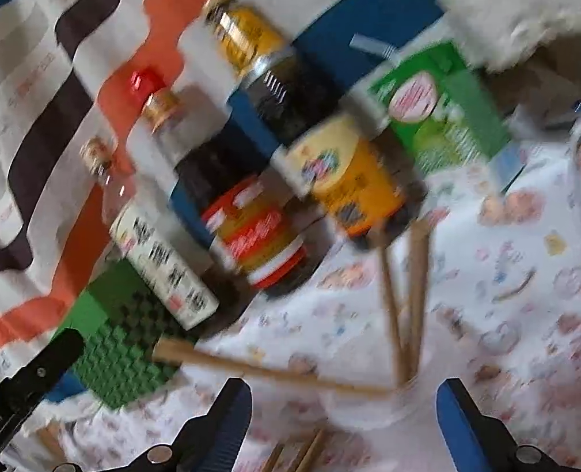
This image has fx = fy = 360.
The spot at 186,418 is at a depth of 38 centimetres.
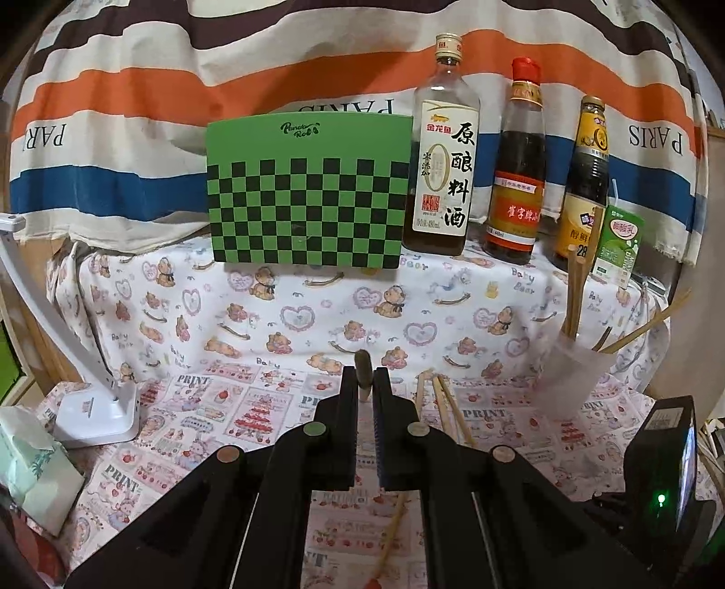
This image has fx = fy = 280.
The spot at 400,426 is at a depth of 8 centimetres.
